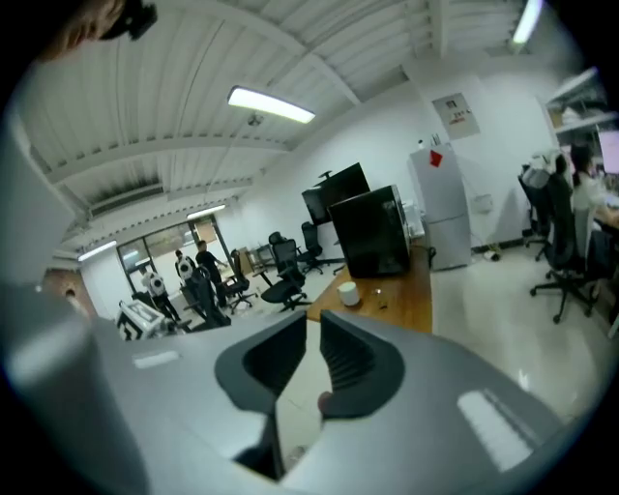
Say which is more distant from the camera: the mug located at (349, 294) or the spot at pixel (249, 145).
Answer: spot at pixel (249, 145)
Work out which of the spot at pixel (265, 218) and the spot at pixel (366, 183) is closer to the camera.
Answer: spot at pixel (366, 183)
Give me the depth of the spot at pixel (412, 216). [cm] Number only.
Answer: 118
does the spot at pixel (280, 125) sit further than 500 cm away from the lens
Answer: No.
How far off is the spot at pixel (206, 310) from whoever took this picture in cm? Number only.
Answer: 133
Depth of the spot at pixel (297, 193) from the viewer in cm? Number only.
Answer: 319
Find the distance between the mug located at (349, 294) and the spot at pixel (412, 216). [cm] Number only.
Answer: 104
